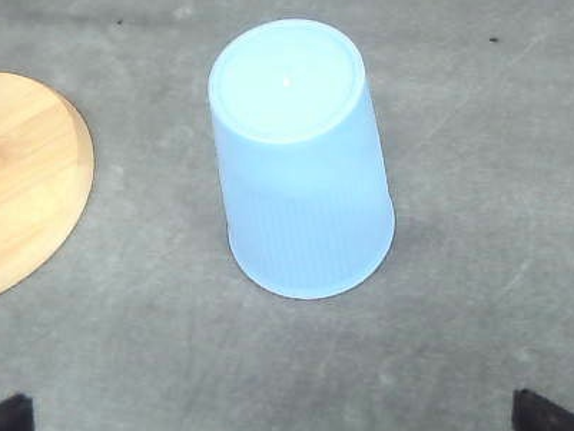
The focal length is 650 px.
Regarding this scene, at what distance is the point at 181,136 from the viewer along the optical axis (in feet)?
1.203

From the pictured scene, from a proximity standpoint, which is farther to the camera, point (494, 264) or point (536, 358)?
point (494, 264)

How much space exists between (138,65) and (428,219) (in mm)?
199

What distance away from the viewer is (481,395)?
0.913 ft

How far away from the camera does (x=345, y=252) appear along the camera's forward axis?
0.287m

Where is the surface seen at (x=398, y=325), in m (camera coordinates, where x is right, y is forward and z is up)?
(0.052, 0.298, -0.051)

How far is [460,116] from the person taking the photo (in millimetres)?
352

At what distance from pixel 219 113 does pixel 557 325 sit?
0.583 ft

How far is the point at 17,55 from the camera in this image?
0.412 m

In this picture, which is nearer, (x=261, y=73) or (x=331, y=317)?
(x=261, y=73)

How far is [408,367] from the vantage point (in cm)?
28.8

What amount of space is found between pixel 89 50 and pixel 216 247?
165mm

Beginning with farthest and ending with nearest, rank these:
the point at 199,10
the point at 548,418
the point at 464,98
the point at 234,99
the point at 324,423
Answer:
the point at 199,10
the point at 464,98
the point at 324,423
the point at 234,99
the point at 548,418

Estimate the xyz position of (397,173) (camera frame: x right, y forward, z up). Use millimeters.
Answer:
(57, 339, 21)

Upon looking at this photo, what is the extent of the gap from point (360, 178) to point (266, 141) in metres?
0.050

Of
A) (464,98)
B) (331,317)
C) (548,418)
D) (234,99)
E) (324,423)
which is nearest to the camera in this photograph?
(548,418)

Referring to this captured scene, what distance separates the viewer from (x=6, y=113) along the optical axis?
0.369 metres

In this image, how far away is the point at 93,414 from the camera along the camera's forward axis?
0.958ft

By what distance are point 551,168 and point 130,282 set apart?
0.718 ft

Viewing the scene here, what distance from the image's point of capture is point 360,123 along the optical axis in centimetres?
24.0

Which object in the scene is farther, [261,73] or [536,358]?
[536,358]

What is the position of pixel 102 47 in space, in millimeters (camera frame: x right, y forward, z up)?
(-114, 407, 103)
